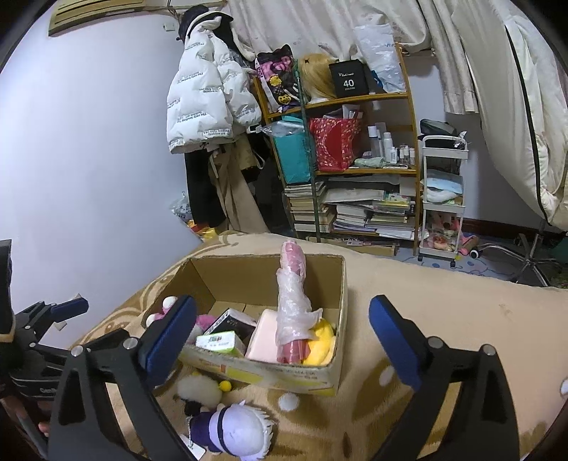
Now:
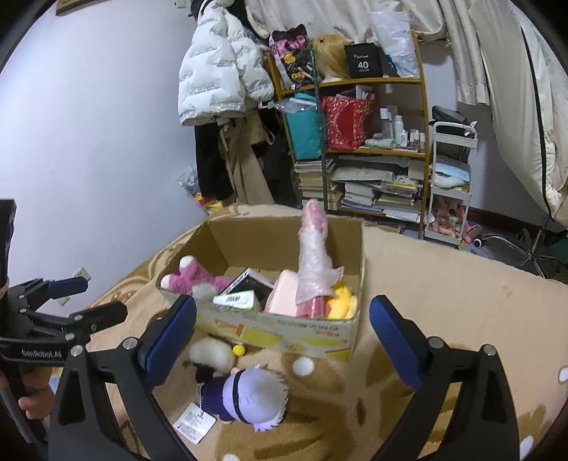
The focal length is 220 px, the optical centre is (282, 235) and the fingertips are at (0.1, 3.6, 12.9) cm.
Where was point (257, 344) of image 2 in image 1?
[242, 380]
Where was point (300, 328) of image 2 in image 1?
[278, 372]
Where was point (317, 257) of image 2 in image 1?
[294, 300]
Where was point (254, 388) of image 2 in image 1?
[239, 423]
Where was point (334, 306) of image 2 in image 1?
[314, 348]
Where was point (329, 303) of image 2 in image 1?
[309, 345]
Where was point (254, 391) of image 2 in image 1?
[238, 427]
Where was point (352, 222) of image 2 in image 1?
[333, 258]
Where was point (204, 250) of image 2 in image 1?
[190, 286]
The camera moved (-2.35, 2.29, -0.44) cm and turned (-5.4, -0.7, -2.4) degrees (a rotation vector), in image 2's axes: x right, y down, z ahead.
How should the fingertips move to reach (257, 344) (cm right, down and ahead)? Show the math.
In image 1: (242, 380)
Lens distortion: too large to triangulate
Estimated depth ≈ 26.0 cm
Right of the camera ≈ -3.3 cm
Down from the camera ≈ 14.2 cm
Offset = (right, down, depth) − fingertips = (-3.3, 14.2, 26.0) − (0.1, 3.6, 12.9) = (-3.4, 10.6, 13.1) cm
Would closing now pinch that exact spot? no
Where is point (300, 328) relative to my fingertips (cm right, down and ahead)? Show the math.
In image 1: (278, 372)
Lens distortion: too large to triangulate
Estimated depth ≈ 19.0 cm
Right of the camera ≈ 1.7 cm
Down from the camera ≈ 8.7 cm
Offset = (right, down, depth) − fingertips = (1.7, 8.7, 19.0) − (0.1, 3.6, 12.9) = (1.6, 5.1, 6.1) cm
Would closing now pinch that exact spot? no
